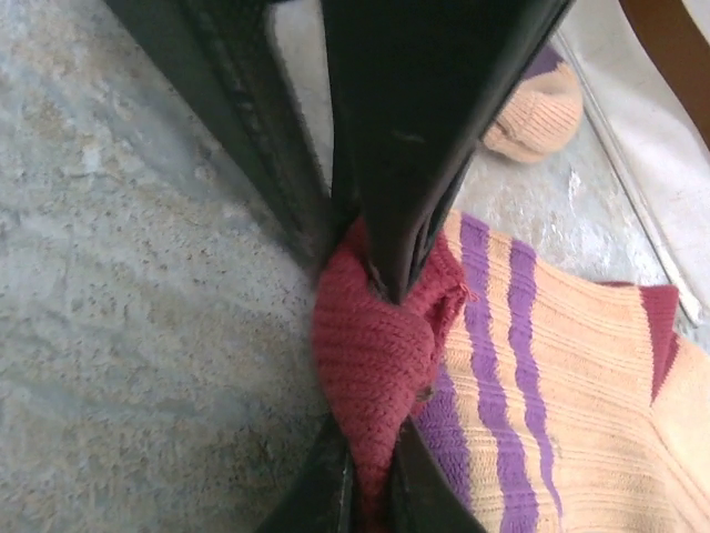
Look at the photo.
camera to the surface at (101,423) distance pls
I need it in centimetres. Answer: 7 cm.
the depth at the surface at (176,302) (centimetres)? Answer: 9 cm.
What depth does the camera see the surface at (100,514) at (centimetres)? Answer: 7 cm.
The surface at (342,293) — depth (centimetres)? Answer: 9 cm.
